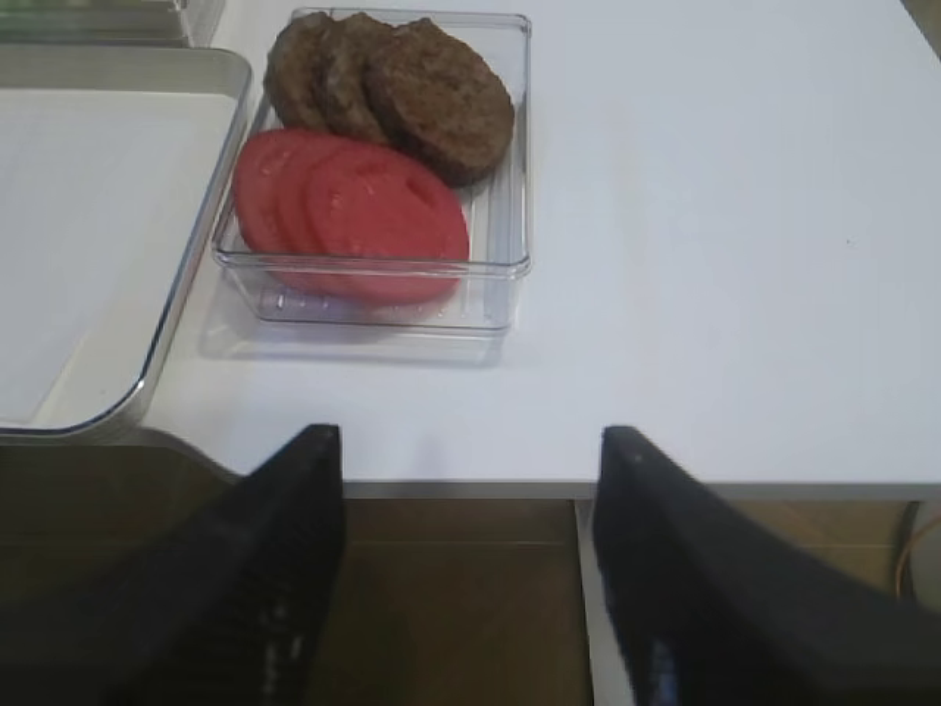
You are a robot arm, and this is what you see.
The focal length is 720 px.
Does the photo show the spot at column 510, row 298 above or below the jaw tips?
In the photo, the spot at column 510, row 298 is above the jaw tips.
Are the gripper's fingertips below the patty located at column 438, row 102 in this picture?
Yes.
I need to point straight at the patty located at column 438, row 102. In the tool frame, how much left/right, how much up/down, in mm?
Move the gripper 15 mm left and 42 mm up.
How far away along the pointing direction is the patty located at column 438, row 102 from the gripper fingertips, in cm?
I'd say 27 cm.
